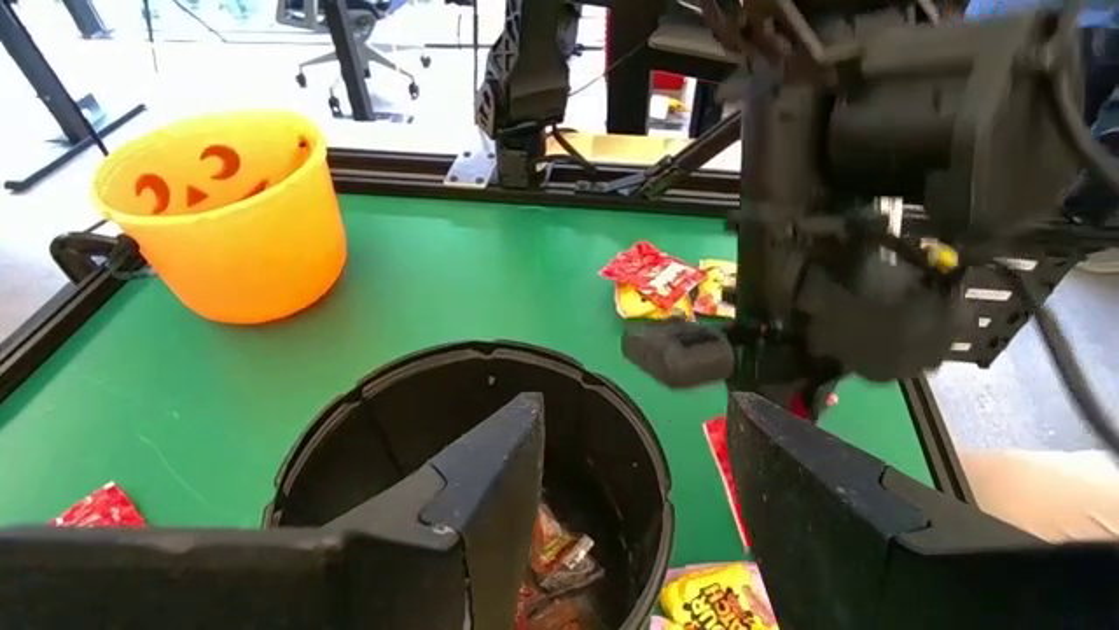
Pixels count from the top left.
### If the robot kept only the left half of the image, would the bucket seen at (212, 189) still be visible?
[A] yes
[B] no
A

### Is this statement true or false: the bucket seen at (212, 189) is larger than the red packet seen at (661, 277) in real life?
[A] false
[B] true
B

### If the red packet seen at (661, 277) and the bucket seen at (212, 189) were moved into a crowded drawer, which would need the smaller clear patch, the red packet seen at (661, 277) or the bucket seen at (212, 189)?
[A] the bucket
[B] the red packet
B

